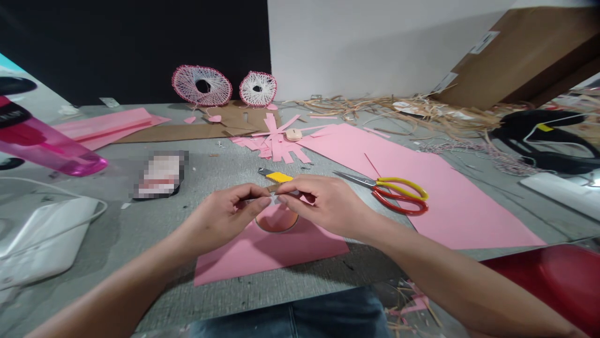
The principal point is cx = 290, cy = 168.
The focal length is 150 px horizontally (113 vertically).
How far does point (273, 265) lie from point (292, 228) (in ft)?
0.233

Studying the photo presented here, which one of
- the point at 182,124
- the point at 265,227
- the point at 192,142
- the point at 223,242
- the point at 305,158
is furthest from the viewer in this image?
the point at 182,124

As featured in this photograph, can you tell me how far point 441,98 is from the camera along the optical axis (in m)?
0.759

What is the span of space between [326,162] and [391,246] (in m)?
0.271

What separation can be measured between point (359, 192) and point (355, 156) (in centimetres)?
14.5

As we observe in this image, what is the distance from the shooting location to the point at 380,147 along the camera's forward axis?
452mm

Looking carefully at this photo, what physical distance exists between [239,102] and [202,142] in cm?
36.8

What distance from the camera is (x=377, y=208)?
299mm

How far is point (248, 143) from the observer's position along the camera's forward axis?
0.442 meters

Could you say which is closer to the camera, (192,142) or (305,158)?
(305,158)

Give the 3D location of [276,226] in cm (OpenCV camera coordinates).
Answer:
(-2.4, 13.5, 25.8)

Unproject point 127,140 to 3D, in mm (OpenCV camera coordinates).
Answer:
(-472, -108, 430)

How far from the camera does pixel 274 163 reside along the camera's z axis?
383 millimetres

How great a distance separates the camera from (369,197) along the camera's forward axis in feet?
1.035

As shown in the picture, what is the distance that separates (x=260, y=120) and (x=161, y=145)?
0.320 metres

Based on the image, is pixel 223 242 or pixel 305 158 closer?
pixel 223 242

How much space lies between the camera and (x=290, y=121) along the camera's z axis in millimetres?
554

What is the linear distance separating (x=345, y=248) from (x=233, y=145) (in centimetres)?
41.6

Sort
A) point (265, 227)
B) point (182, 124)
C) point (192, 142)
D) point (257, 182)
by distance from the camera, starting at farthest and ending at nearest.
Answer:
point (182, 124) → point (192, 142) → point (257, 182) → point (265, 227)

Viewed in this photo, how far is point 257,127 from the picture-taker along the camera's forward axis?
1.625ft

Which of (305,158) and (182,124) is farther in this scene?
(182,124)

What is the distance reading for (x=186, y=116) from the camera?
553 mm

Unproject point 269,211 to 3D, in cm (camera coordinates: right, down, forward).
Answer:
(-3.9, 11.0, 28.2)
